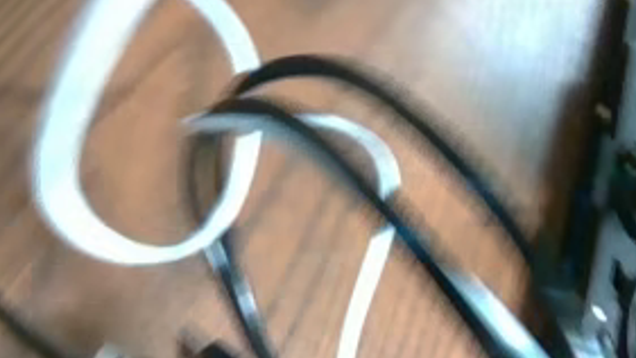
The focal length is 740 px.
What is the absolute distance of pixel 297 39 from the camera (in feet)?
1.05

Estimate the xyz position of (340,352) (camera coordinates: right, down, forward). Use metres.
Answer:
(0.009, 0.066, 0.284)

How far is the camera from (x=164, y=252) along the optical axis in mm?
255

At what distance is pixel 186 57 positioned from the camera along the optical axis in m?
0.28

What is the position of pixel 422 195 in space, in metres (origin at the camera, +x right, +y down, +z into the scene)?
(0.047, 0.008, 0.333)

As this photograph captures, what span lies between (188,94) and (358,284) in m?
0.10

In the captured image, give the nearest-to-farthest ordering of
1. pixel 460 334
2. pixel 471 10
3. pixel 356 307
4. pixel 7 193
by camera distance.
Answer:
pixel 7 193, pixel 356 307, pixel 460 334, pixel 471 10

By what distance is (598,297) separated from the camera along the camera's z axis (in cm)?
33.7

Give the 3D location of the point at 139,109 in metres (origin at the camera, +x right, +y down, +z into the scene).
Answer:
(-0.064, -0.025, 0.265)

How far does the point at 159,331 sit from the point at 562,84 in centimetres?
28.1

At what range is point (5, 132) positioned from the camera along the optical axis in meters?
0.24

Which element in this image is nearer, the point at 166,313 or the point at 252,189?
the point at 166,313

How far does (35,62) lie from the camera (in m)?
0.25

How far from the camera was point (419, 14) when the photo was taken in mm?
370

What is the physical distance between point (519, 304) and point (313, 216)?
0.12m

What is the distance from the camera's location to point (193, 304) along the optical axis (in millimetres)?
255

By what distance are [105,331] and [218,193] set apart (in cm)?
6.5

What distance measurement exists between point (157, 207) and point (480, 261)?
0.16 m

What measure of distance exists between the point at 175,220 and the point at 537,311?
184 millimetres

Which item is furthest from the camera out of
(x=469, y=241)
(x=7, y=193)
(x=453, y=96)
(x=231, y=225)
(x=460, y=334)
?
(x=453, y=96)

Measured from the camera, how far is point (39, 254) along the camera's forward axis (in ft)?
0.76

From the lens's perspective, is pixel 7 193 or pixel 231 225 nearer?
pixel 7 193

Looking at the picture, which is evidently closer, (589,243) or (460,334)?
(460,334)
